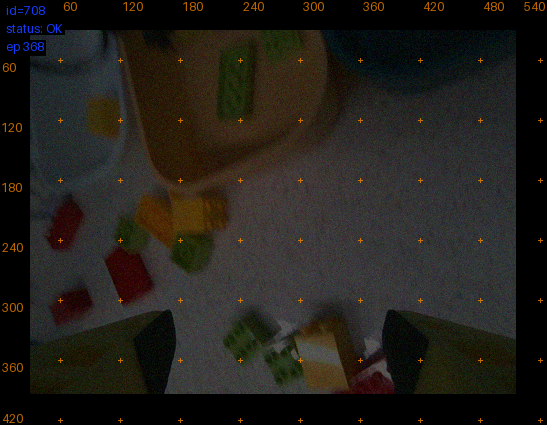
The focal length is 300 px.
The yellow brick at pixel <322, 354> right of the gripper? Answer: yes
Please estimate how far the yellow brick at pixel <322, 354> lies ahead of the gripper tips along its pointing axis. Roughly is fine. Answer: ~3 inches
